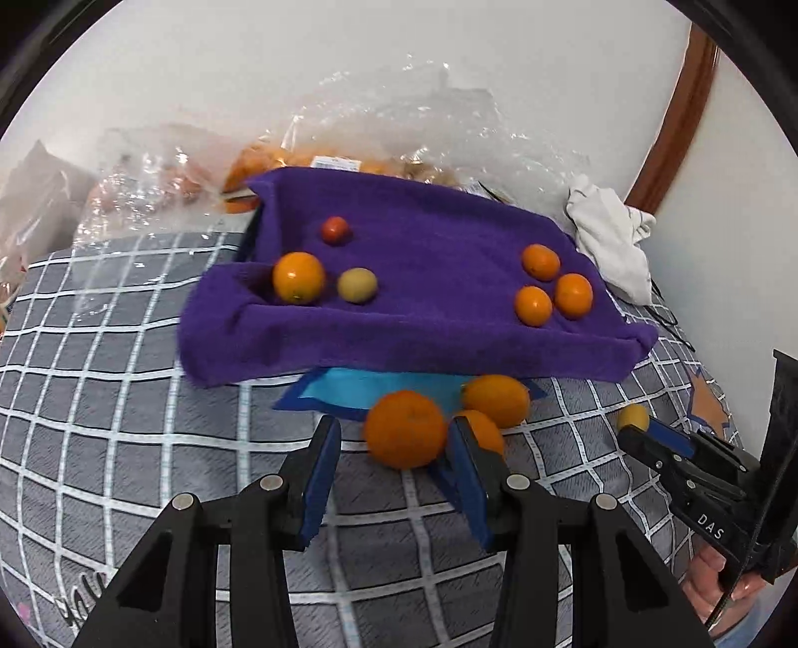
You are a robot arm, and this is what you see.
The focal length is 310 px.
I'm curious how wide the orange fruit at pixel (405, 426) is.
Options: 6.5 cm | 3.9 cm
3.9 cm
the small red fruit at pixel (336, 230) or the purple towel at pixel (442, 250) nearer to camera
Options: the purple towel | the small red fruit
the small red fruit
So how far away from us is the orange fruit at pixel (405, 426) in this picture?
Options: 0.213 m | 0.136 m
0.136 m
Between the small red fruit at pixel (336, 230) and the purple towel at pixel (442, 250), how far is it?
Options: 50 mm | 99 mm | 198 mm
99 mm
